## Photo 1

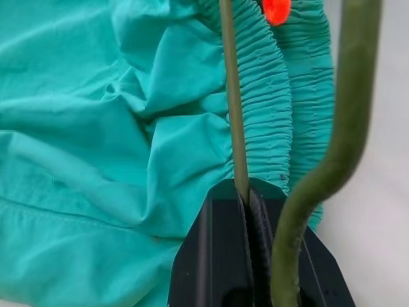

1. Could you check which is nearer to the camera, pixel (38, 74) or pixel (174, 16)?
pixel (174, 16)
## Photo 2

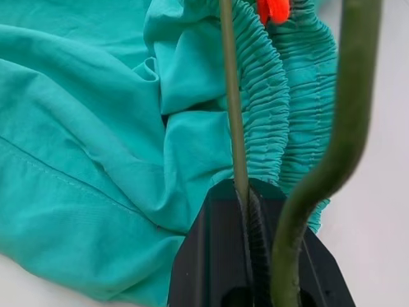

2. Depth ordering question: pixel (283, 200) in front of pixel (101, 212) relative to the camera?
yes
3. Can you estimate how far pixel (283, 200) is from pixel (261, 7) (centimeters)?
6.9 cm
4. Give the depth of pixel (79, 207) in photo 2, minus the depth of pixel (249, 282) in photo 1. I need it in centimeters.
5.6 cm
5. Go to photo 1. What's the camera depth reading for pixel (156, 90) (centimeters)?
12.2 cm
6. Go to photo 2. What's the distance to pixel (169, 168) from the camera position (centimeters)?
11.1 cm
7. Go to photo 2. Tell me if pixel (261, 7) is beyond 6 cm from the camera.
yes
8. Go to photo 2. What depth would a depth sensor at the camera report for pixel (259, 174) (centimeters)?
10.4 cm
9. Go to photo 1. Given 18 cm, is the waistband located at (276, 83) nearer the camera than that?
yes
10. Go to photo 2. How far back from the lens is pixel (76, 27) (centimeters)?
15.8 cm
